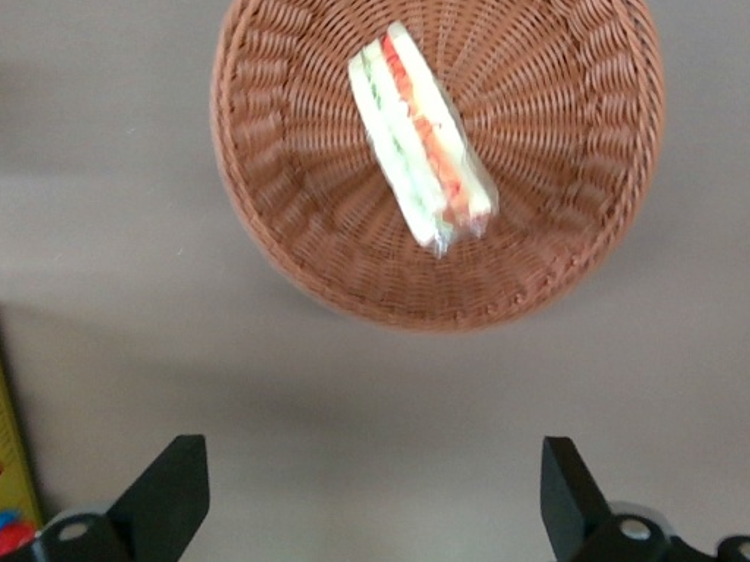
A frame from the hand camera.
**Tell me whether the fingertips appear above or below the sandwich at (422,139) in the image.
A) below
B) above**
A)

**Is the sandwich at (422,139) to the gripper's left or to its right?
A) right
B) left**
A)

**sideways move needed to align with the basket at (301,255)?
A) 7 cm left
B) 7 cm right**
A)

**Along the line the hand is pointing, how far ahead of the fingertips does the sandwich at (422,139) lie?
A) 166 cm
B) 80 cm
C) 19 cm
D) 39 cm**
C)

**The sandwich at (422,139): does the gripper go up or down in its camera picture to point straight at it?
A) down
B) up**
B)

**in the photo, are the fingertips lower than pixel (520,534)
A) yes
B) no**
B)

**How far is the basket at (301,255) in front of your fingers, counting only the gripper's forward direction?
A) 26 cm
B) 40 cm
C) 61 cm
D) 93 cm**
A)

